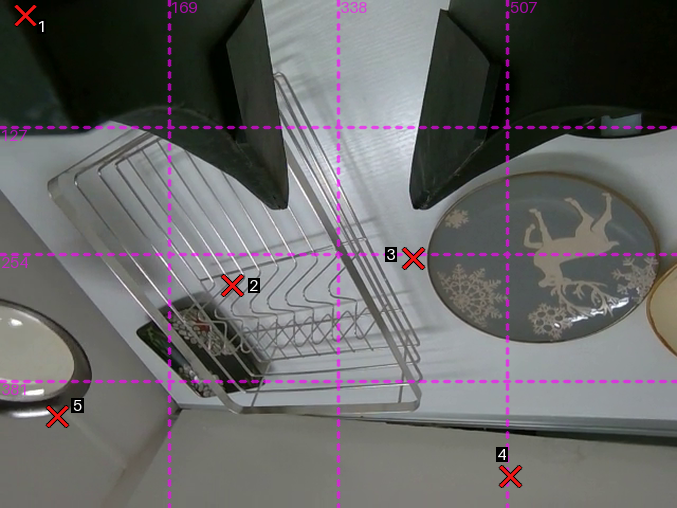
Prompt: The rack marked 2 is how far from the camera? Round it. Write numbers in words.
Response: twenty-four inches

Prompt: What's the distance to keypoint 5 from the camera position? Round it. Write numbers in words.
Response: thirty inches

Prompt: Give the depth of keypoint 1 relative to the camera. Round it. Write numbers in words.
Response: one inch

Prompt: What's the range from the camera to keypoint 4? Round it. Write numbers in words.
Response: twenty-two inches

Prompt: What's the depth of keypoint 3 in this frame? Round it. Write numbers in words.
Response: nineteen inches

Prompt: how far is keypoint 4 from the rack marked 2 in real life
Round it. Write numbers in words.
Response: nineteen inches

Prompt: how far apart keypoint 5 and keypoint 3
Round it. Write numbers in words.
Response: twenty-nine inches

